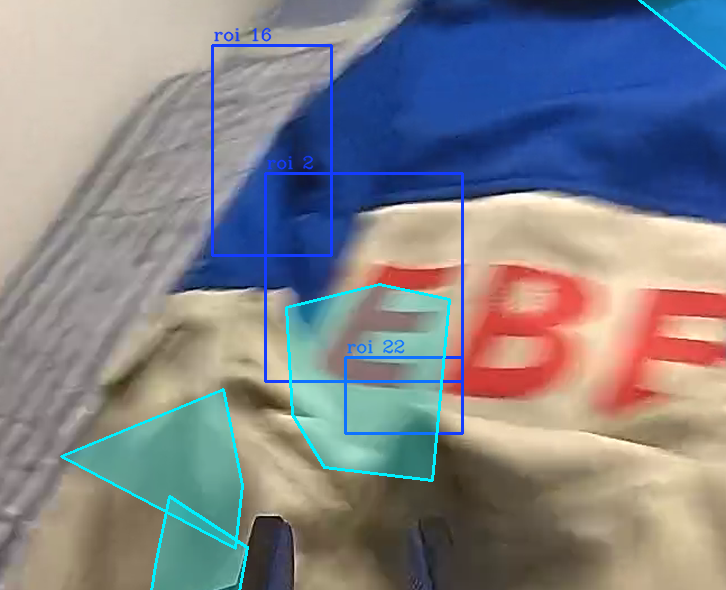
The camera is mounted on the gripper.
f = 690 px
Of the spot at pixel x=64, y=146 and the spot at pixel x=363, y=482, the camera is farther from the spot at pixel x=64, y=146.
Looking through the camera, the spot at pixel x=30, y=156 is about 46.3 centimetres away.
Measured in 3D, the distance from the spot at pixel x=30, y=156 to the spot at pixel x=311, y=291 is 31.6 centimetres.
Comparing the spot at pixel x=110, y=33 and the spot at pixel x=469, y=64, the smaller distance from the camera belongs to the spot at pixel x=469, y=64.
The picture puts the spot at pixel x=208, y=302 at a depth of 25.9 centimetres.
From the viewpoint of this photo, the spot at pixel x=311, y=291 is 26.5 centimetres away.
